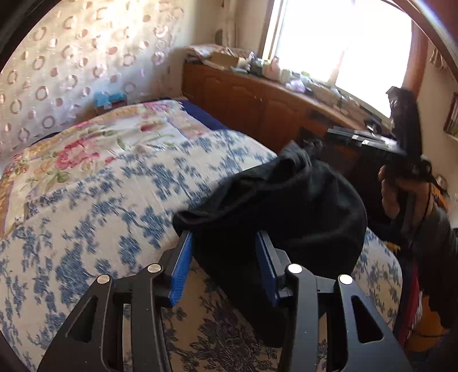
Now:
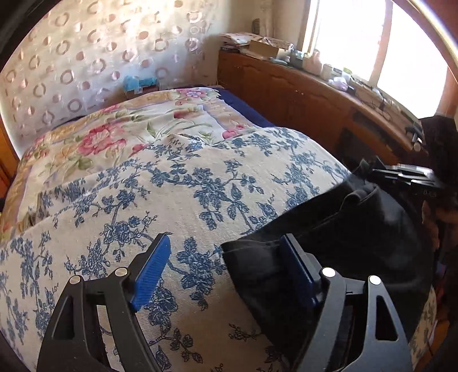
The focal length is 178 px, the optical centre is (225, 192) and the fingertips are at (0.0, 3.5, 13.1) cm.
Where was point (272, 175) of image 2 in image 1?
[209, 165]
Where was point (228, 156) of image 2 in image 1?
[177, 155]
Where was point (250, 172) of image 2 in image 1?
[192, 164]
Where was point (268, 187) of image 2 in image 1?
[205, 173]
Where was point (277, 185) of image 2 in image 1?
[212, 171]
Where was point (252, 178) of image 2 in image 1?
[194, 168]
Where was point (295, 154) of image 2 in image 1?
[231, 149]
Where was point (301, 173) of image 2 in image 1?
[233, 161]
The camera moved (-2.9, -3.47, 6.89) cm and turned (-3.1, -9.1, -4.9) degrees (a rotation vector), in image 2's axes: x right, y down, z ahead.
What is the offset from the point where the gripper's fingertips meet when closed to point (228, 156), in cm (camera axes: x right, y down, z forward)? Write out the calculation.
In image 1: (177, 155)
Lens distortion: too large to triangulate
Depth ≈ 19.2 cm
Right of the camera = (x − centre x) × depth ÷ focal length = (228 − 225) × 19.2 ÷ 178 = 0.3 cm
Down from the camera = (y − centre y) × depth ÷ focal length = (156 − 192) × 19.2 ÷ 178 = -3.9 cm
Offset = (right, down, depth) − fingertips = (0.3, -3.9, 19.2) − (0.0, 3.5, 13.1) = (0.3, -7.4, 6.1) cm
Between the fingers? no
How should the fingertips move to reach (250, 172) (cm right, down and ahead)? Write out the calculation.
In image 1: (192, 164)
Lens distortion: small
Without the rotation = (192, 164) rotated by (3.1, 9.1, 4.9) degrees = (223, 153)
Disparity in x = 223 − 250 = -27 px
Pixels from centre = 223 − 225 = -2 px
Depth = (focal length × move right − pixels from centre × move ahead) ÷ disparity = (178 × (-2.9) − (-2) × 6.89) ÷ (-27) = (-516.2 − (-13.78)) ÷ (-27) = -502.42 ÷ (-27) = 18.6 cm
Right of the camera = (x − centre x) × depth ÷ focal length = (250 − 225) × 18.6 ÷ 178 = 2.6 cm
Down from the camera = (y − centre y) × depth ÷ focal length = (172 − 192) × 18.6 ÷ 178 = -2.1 cm
Offset = (right, down, depth) − fingertips = (2.6, -2.1, 18.6) − (0.0, 3.5, 13.1) = (2.6, -5.6, 5.5) cm
Between the fingers? no
